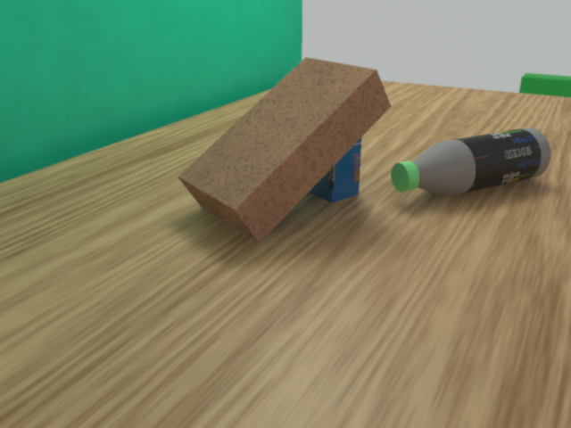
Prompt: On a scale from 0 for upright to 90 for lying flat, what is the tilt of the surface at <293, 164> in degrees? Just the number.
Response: 0

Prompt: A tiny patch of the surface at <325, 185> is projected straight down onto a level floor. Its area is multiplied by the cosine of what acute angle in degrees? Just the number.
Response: 90

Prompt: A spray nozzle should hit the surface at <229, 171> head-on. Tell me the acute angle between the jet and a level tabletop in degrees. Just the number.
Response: 58

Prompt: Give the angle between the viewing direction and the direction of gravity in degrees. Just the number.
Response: 66

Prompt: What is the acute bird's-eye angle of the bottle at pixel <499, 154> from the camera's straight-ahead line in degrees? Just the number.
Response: 64

